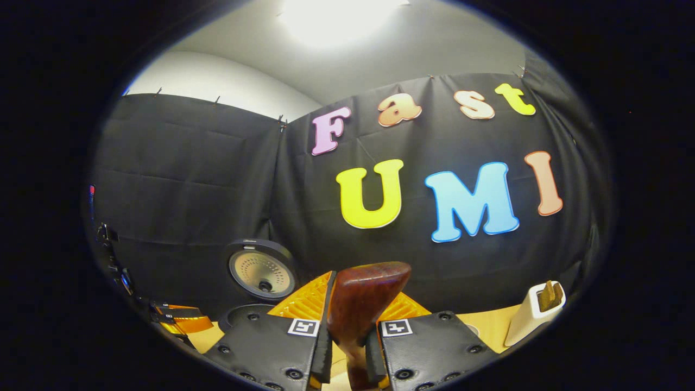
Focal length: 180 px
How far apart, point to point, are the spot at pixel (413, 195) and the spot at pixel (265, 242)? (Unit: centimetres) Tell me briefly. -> 55.2 cm or so.
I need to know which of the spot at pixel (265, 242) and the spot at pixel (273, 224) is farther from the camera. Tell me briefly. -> It's the spot at pixel (273, 224).
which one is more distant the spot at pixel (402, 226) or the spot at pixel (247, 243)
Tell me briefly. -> The more distant is the spot at pixel (402, 226).
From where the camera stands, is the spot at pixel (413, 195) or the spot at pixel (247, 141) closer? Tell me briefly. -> The spot at pixel (413, 195), it seems.
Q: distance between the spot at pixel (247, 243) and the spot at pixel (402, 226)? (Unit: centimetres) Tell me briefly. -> They're about 54.3 cm apart.
